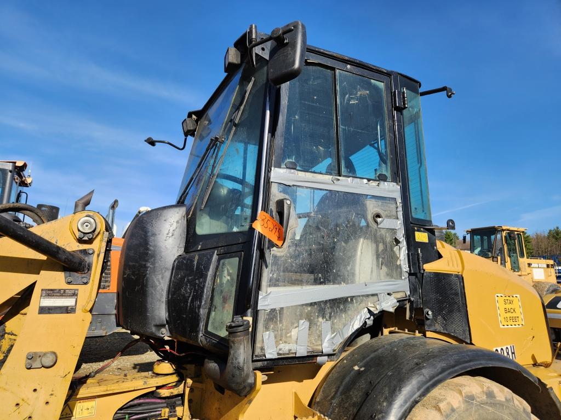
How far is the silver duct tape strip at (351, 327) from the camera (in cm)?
219.5
